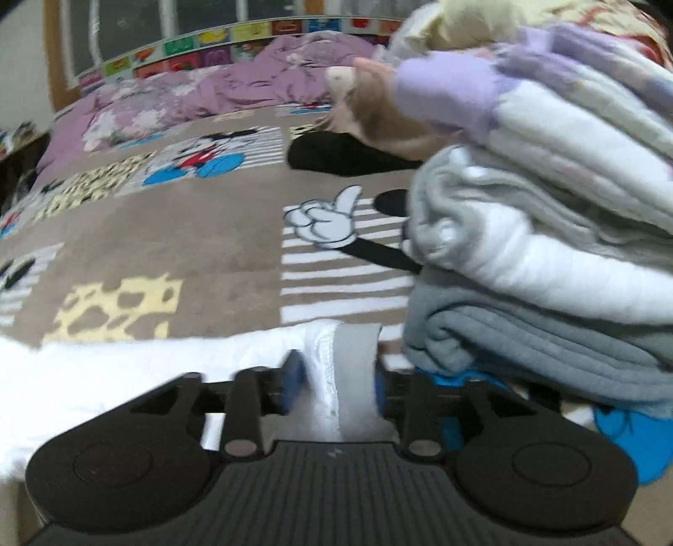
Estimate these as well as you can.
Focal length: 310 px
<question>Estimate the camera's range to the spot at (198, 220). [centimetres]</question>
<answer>~30.9 centimetres</answer>
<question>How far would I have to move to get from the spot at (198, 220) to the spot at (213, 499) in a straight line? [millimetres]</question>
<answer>~314 millimetres</answer>
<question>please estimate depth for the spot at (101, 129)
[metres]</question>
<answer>~0.894 metres</answer>
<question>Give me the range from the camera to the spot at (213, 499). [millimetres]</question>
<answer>~40 millimetres</answer>
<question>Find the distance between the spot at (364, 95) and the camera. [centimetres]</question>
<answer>~32.3 centimetres</answer>
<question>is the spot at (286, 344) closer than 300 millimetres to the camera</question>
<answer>yes</answer>
